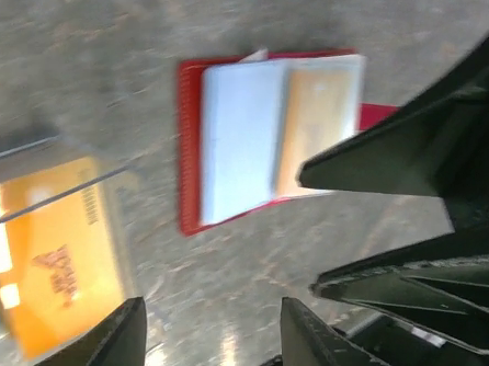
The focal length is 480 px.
<question>Compared with the jaws, is the orange-gold card at [45, 255] on the left or the right?</question>
<answer>left</answer>
<question>How far must you still advance to be level with the orange-gold card at [45, 255]? (Unit: m)</question>
<answer>0.050m</answer>
